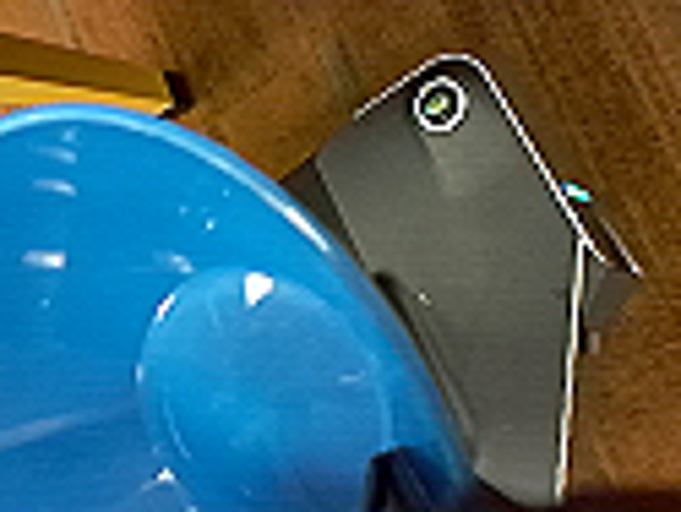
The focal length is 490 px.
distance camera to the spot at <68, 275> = 16.9 centimeters.
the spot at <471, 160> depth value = 52.2 centimeters.
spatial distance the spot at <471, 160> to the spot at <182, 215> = 42.3 centimeters.
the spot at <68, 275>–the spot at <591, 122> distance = 73.9 centimeters.
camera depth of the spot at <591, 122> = 71.5 centimeters.
